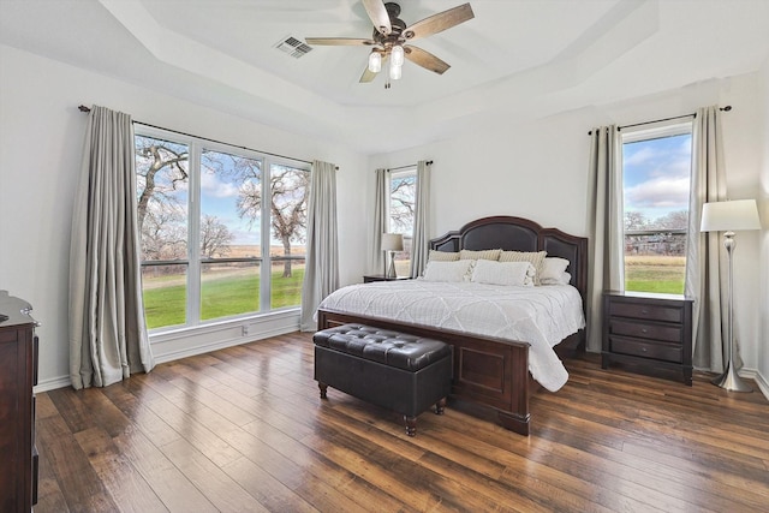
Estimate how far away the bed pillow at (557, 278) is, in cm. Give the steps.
Opposite edges: (539, 278), (571, 278)
True size ≈ 35.7 cm
Apparent size = 571 - 539 = 32 px
Focal length ≈ 350 px
Depth = focal length · true size / apparent size = 350 · 35.7 / 32 = 390.5 cm
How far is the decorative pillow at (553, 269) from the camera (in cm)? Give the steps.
Opposite edges: (540, 274), (569, 274)
True size ≈ 32.6 cm
Apparent size = 569 - 540 = 29 px
Depth = focal length · true size / apparent size = 350 · 32.6 / 29 = 393.4 cm
